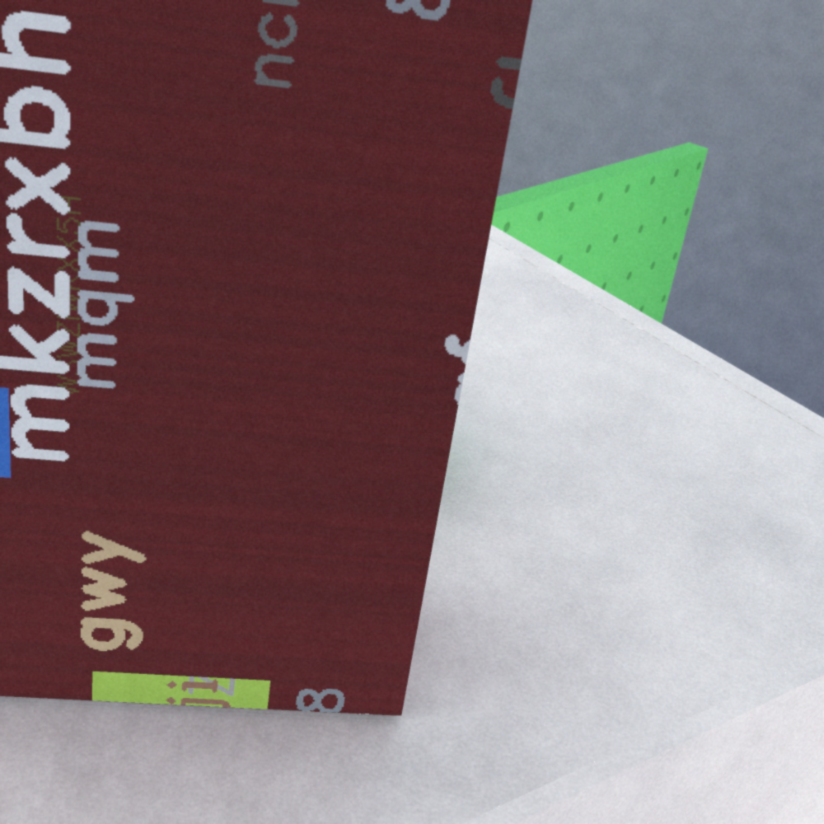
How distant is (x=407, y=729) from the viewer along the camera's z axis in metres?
0.203

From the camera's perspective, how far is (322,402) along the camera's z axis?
17.3cm

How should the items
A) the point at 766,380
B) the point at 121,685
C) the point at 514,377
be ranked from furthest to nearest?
1. the point at 766,380
2. the point at 514,377
3. the point at 121,685

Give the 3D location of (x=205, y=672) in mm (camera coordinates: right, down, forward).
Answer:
(-34, 43, 196)

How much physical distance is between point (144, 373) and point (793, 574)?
0.160m

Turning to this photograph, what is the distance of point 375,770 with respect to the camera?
7.61 inches

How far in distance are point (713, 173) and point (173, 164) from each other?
109.85 inches

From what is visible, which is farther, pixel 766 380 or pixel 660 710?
pixel 766 380

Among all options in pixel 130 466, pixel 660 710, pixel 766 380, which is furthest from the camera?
pixel 766 380

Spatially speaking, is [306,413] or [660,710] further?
[660,710]

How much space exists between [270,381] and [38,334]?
3.3cm

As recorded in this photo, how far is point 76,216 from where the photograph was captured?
6.15 inches

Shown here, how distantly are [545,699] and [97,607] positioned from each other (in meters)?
0.082

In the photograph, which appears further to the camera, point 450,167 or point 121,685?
point 121,685

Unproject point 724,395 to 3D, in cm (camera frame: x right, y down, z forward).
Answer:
(8.9, -0.5, 33.8)

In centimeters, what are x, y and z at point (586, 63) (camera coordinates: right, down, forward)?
(38.2, -76.4, 258.9)

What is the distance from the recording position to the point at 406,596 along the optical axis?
19.2cm

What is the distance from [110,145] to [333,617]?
0.083 meters

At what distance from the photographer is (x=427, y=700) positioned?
21.0cm

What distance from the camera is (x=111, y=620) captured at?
189 millimetres

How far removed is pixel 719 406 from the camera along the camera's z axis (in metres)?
0.331

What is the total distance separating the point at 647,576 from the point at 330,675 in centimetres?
8.5

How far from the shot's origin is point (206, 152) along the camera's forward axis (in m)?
0.153
